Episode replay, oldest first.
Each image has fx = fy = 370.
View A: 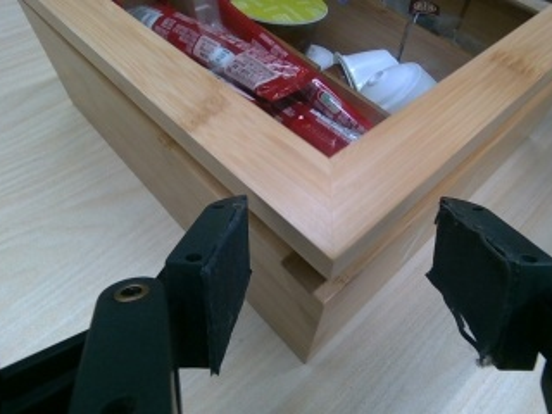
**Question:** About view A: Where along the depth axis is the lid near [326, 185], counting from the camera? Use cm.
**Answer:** roughly 10.8 cm

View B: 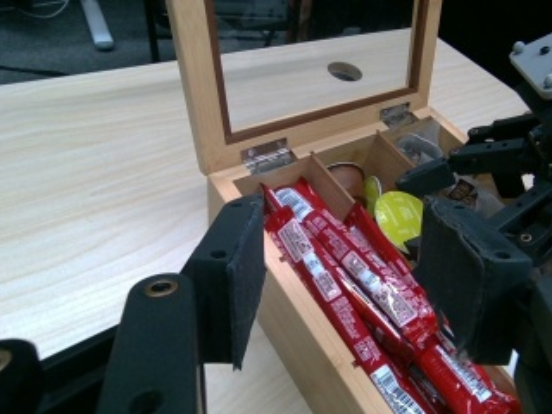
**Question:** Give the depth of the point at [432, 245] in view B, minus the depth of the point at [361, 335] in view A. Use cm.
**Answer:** -8.1 cm

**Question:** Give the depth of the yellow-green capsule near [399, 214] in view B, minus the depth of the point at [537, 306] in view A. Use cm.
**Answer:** 18.7 cm

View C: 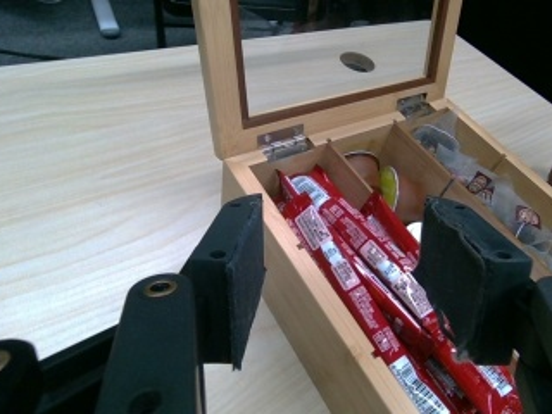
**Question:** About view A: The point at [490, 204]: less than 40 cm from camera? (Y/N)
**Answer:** Y

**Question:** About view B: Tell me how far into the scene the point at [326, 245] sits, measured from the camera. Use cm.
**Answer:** roughly 24.1 cm

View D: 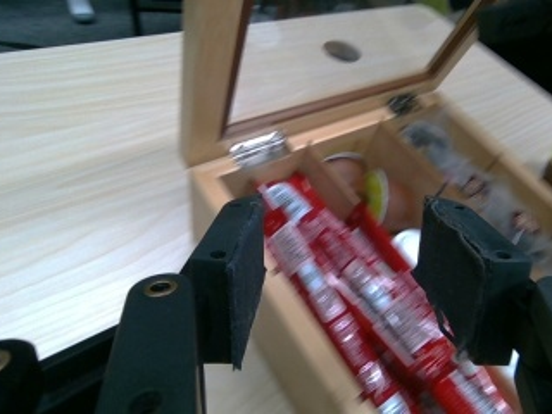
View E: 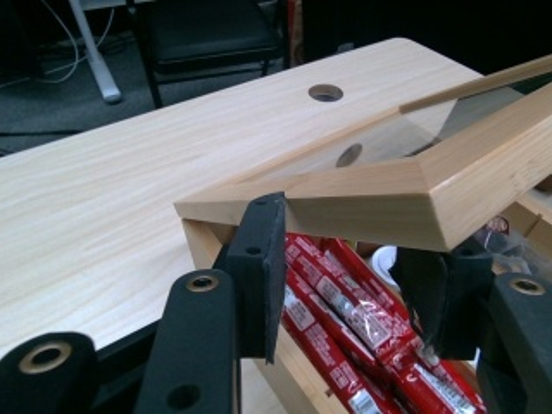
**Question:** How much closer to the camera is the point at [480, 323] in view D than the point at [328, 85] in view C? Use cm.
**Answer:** 20.4 cm

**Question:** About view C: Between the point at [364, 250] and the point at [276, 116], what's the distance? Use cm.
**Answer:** roughly 11.0 cm

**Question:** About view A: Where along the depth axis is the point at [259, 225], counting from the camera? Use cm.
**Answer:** roughly 10.6 cm

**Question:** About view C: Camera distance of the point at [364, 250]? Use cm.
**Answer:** roughly 22.1 cm

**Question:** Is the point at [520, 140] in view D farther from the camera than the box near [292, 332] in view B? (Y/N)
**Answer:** Y

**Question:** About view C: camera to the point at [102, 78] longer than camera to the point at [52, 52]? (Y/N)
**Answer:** N

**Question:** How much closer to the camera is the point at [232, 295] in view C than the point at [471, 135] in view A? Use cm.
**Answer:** 3.4 cm

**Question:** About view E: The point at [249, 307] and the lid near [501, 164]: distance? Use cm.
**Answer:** roughly 6.0 cm

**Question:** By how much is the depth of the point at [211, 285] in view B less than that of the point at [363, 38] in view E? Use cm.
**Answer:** 151.9 cm

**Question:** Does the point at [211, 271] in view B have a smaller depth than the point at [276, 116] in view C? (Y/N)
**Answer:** Y

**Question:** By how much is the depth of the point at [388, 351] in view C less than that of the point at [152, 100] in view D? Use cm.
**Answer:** 17.3 cm

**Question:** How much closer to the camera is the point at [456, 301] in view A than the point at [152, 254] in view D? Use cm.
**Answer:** 18.6 cm

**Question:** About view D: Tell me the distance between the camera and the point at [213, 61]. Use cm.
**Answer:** roughly 17.0 cm

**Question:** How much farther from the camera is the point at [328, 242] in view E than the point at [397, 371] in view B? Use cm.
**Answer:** 4.9 cm

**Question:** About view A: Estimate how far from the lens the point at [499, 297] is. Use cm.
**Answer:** roughly 6.7 cm

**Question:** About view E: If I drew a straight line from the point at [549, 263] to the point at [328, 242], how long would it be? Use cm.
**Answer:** roughly 17.1 cm

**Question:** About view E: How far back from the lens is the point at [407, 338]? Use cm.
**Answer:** roughly 19.7 cm

